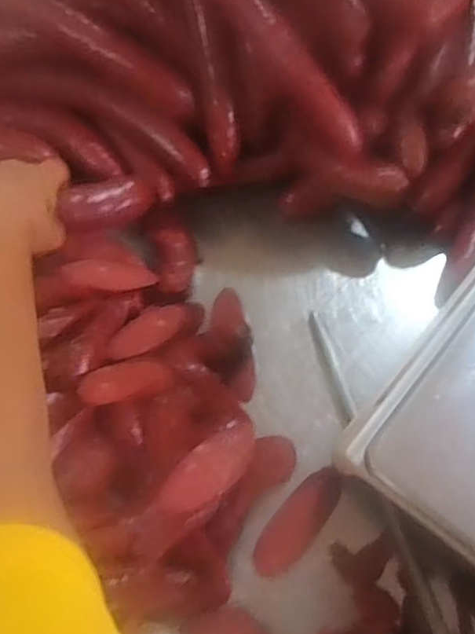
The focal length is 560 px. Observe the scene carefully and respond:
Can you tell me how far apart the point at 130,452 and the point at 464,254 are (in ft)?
1.08

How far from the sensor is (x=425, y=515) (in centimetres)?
33.6

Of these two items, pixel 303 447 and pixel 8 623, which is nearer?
pixel 8 623

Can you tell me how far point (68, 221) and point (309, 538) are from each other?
12.56 inches

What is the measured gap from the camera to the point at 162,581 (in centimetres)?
37.6

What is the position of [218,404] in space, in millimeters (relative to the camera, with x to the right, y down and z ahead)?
(-14, 71, 439)

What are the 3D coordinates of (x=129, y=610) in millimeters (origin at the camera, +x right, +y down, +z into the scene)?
(-70, 195, 366)

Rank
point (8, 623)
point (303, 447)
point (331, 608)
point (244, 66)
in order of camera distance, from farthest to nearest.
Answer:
point (244, 66)
point (303, 447)
point (331, 608)
point (8, 623)

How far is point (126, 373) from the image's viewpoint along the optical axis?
1.373 ft

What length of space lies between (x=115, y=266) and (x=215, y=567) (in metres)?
0.27

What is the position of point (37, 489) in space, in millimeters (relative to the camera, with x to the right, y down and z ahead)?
(-93, 82, 268)

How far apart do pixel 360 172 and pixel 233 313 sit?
0.538 feet

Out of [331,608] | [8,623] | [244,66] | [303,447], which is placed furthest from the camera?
[244,66]

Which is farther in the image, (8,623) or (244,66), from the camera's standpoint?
(244,66)

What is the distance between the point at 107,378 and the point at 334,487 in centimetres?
19.5

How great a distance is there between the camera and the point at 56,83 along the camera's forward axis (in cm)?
54.7

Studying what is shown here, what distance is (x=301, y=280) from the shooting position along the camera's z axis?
1.709 feet

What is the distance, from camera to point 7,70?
21.68 inches

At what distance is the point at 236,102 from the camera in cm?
52.4

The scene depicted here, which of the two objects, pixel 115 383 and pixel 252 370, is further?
pixel 252 370

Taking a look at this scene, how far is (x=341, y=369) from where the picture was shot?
473 millimetres

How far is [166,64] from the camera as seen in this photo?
516mm

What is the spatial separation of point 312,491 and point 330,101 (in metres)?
0.32
